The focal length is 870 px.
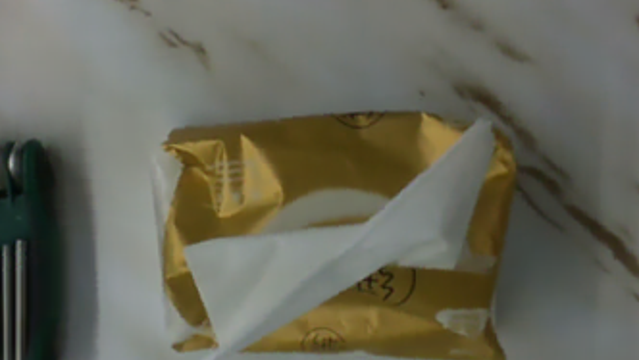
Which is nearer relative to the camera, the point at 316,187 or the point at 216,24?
the point at 316,187

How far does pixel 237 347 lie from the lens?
29.9 centimetres

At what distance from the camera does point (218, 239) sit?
305mm

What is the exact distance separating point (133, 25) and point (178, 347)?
135mm

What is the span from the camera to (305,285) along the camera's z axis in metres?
0.288

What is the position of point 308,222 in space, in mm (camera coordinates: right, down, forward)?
(-4, 15, 315)

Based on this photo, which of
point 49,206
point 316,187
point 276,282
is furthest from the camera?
point 49,206

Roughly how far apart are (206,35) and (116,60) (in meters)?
0.040

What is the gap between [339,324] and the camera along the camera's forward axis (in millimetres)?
336

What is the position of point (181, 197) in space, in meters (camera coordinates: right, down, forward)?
(-0.052, 0.007, 0.327)

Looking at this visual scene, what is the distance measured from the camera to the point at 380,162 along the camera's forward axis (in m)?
0.328

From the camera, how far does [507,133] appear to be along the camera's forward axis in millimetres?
373

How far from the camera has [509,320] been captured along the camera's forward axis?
38.1cm

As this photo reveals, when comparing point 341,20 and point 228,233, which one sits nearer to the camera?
point 228,233

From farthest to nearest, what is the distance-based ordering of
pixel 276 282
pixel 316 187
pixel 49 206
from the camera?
pixel 49 206, pixel 316 187, pixel 276 282

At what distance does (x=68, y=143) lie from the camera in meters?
0.365

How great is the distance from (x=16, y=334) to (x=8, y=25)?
5.11 inches

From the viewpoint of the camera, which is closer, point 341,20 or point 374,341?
point 374,341

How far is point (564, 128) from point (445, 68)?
5.5 centimetres

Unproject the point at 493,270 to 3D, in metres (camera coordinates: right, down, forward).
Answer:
(0.062, 0.032, 0.321)

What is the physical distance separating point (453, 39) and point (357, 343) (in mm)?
131

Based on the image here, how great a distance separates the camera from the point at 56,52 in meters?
0.361

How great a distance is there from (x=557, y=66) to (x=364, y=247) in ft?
0.459
